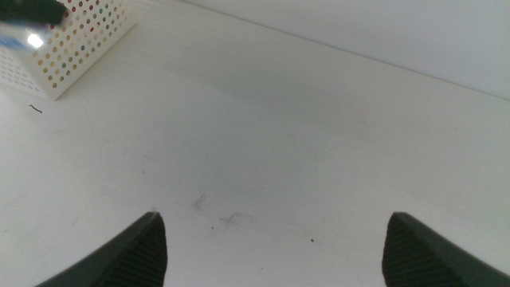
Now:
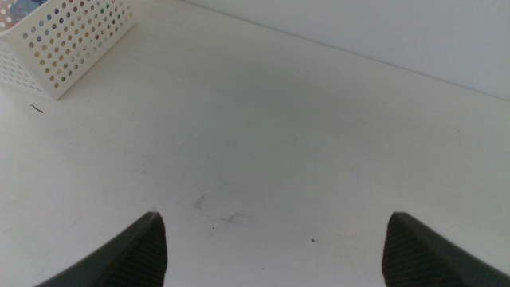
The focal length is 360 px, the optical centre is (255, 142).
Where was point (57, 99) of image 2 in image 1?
[56, 99]
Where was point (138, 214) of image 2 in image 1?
[137, 214]
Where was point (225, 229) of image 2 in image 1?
[225, 229]
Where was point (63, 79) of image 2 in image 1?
[61, 79]
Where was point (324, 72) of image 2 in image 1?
[324, 71]
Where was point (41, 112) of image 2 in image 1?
[40, 112]
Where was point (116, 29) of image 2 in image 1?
[115, 29]
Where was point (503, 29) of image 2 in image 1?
[502, 29]
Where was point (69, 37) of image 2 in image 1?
[68, 37]
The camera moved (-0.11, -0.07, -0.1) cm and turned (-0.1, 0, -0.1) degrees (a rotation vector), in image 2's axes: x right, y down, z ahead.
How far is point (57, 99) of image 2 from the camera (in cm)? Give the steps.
Match in image 1: (56, 99)
Lens distortion: small
With the camera's turn undone = (56, 99) rotated by (0.1, 0, 0.1) degrees = (56, 98)
Disparity in x = 56 - 57 = -1 px, too small to triangulate
Depth by eye ≈ 58.4 cm
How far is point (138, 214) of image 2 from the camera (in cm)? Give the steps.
Match in image 1: (137, 214)
Lens distortion: small
With the camera's turn undone = (137, 214) rotated by (0.1, 0, 0.1) degrees = (137, 213)
Disparity in x = 137 - 138 = -1 px, too small to triangulate
Depth by eye ≈ 46.4 cm
